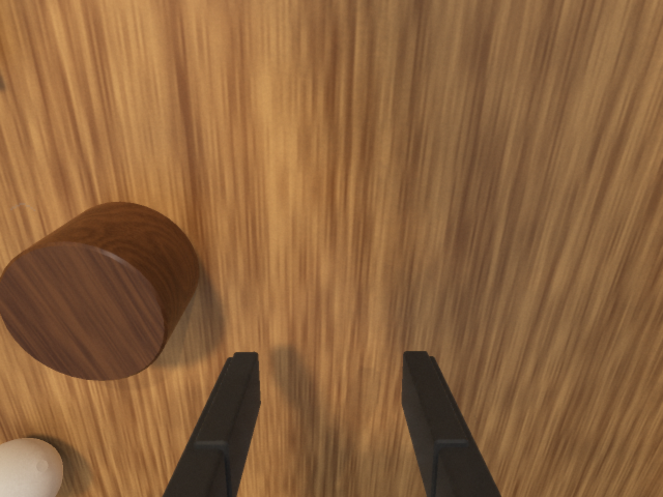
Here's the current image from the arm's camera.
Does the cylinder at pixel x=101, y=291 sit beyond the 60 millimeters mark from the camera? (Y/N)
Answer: Y
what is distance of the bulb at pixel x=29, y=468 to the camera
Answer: Its depth is about 161 millimeters.
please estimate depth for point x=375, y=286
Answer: 151 millimeters from the camera.
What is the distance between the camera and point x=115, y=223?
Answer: Estimated at 121 millimeters.
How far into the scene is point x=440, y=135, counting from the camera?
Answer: It's 129 millimeters away.
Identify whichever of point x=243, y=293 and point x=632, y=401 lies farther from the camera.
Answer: Point x=632, y=401, I'd say.
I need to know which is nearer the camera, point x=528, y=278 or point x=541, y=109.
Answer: Point x=541, y=109 is in front.
